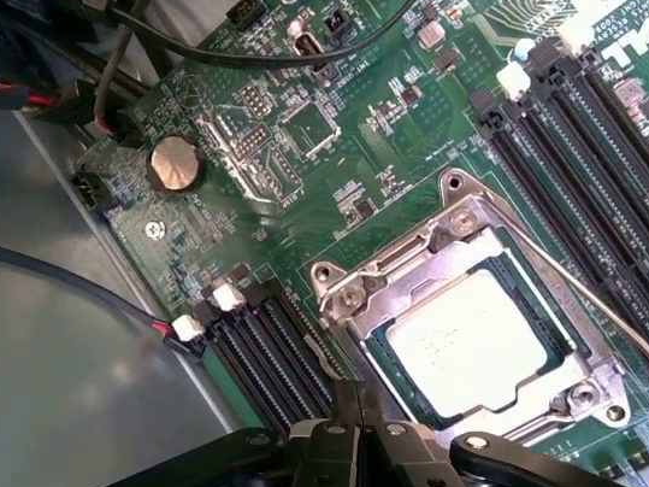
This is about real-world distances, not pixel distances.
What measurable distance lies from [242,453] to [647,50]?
162mm

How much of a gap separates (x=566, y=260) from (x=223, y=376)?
131 mm

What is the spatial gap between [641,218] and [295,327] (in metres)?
0.118

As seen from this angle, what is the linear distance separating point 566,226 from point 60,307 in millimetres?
164

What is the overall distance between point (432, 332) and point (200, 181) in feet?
0.334

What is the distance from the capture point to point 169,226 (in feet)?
0.611

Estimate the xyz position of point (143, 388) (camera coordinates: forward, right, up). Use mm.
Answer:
(160, -62, -50)

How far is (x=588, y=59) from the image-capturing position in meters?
0.139

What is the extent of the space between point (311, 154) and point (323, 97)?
0.020 m

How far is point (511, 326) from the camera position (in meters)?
0.154

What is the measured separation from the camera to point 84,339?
151 mm

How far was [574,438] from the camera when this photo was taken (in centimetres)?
15.8

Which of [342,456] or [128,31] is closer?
[342,456]

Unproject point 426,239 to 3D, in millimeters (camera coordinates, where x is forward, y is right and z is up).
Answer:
(159, 34, 1)

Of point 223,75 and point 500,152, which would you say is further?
point 223,75

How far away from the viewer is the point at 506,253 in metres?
0.155

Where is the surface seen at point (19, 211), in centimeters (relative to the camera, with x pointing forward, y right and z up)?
(15.8, -10.3, 1.1)

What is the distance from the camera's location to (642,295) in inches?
5.83

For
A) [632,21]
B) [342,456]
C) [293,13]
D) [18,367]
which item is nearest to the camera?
[342,456]

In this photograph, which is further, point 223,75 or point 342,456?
point 223,75

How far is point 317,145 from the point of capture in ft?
0.561

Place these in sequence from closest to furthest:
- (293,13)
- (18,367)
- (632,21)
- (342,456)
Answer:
(342,456), (18,367), (632,21), (293,13)

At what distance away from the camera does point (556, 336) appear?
0.153m
